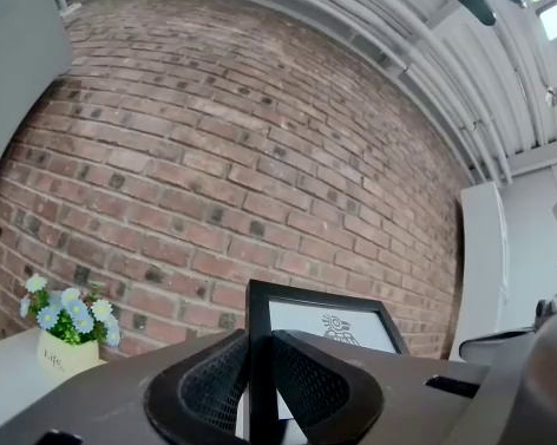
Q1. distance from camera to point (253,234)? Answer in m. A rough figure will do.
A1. 0.42

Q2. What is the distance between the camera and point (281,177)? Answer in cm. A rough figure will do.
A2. 49

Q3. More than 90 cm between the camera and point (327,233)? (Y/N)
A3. N.

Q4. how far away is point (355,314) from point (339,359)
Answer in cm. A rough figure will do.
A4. 9

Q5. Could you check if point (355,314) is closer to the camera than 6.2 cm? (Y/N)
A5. N.

